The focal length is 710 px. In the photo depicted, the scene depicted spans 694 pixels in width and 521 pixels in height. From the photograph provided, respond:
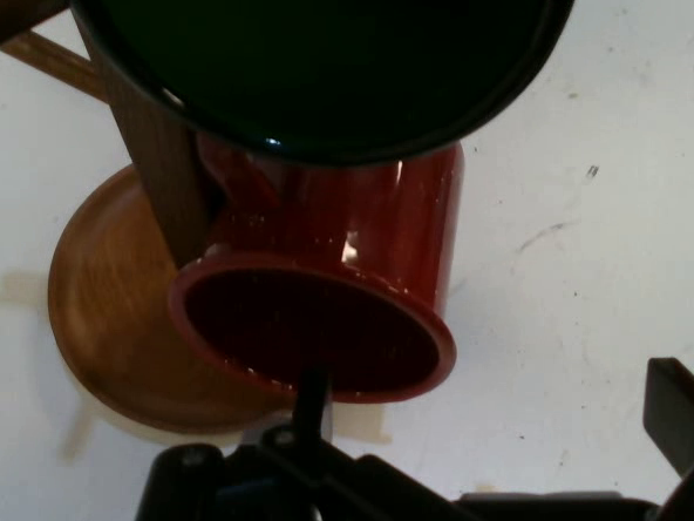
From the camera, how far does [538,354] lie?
33.3cm

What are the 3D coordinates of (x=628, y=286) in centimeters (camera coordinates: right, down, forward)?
(13.8, 1.3, 34.8)

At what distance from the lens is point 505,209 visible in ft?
1.209

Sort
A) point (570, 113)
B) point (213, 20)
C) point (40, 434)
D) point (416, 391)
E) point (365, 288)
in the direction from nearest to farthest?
point (213, 20) → point (365, 288) → point (416, 391) → point (40, 434) → point (570, 113)

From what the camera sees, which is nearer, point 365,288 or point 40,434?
point 365,288

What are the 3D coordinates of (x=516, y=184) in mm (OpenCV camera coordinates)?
(90, -40, 375)

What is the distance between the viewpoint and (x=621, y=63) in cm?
41.1

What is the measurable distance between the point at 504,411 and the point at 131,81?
23.4 centimetres

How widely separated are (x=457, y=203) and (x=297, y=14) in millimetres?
133

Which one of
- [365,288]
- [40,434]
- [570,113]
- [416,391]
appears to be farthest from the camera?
[570,113]

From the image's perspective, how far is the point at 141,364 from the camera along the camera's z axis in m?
0.314

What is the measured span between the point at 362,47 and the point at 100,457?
0.772 feet

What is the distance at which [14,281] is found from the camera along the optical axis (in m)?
0.348

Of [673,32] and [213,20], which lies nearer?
[213,20]

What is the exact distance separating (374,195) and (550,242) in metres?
0.162

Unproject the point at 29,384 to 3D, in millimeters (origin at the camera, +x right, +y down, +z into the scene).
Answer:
(-143, 56, 326)

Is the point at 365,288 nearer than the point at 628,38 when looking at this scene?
Yes

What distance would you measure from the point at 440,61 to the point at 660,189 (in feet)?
0.876

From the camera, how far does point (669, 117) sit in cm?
39.4

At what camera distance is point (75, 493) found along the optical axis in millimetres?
306

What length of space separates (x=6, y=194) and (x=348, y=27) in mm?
280

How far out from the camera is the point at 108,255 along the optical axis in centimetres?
33.1

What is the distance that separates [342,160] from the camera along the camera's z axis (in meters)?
0.157
